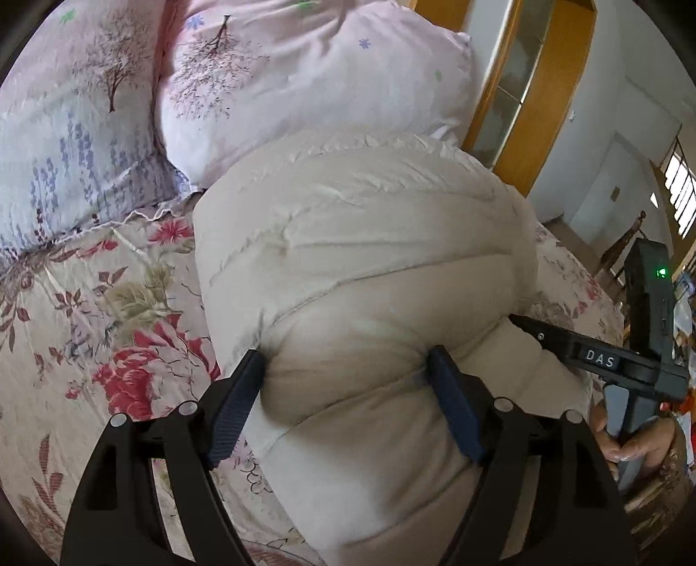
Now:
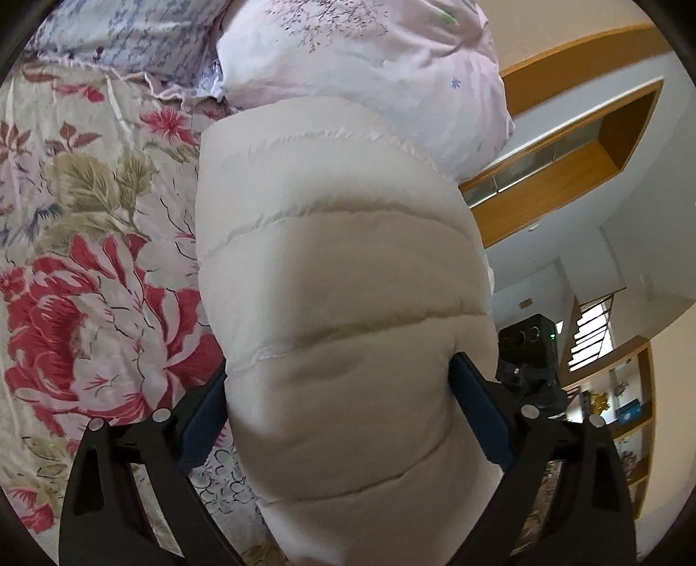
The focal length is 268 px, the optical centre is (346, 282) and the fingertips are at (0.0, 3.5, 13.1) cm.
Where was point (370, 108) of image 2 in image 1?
[306, 120]
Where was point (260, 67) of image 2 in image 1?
[205, 153]
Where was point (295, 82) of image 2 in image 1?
[235, 145]
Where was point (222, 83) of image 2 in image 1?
[189, 182]
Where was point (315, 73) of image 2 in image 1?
[243, 129]
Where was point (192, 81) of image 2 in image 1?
[174, 191]
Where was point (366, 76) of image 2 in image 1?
[282, 100]
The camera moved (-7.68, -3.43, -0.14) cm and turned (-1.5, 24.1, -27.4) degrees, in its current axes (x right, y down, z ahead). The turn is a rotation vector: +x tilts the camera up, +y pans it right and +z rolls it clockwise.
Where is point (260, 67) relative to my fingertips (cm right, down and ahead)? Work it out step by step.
Match in image 1: (205, 153)
Lens distortion: significant, but it mostly cancels in the depth
With the camera's turn undone = (205, 153) rotated by (1.5, -24.1, 27.4) degrees = (131, -1)
Shift in x = 131 − 260 = -129 px
Pixels from centre = 131 − 346 = -215 px
Depth = (focal length × move right − pixels from centre × move ahead) / shift = (268 × (-7.68) − (-215) × (-0.14)) / (-129) = (-2058.24 − 30.1) / (-129) = -2088.34 / (-129) = 16.2 cm
Right of the camera ≈ -7.2 cm
Down from the camera ≈ -18.1 cm
From the fingertips = (right, down, depth) − fingertips = (-7.2, -18.1, 16.2) − (0.0, 3.5, 13.1) = (-7.2, -21.6, 3.1) cm
Would the fingertips close on that exact spot? no
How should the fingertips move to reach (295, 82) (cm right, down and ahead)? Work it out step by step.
Match in image 1: (235, 145)
Lens distortion: significant, but it mostly cancels in the depth
With the camera's turn undone = (235, 145) rotated by (1.5, -24.1, 27.4) degrees = (179, 23)
Shift in x = 179 − 295 = -116 px
Pixels from centre = 179 − 346 = -167 px
Depth = (focal length × move right − pixels from centre × move ahead) / shift = (268 × (-7.68) − (-167) × (-0.14)) / (-116) = (-2058.24 − 23.38) / (-116) = -2081.62 / (-116) = 17.9 cm
Right of the camera ≈ -4.4 cm
Down from the camera ≈ -17.2 cm
From the fingertips = (right, down, depth) − fingertips = (-4.4, -17.2, 17.9) − (0.0, 3.5, 13.1) = (-4.4, -20.7, 4.8) cm
Would the fingertips close on that exact spot? no
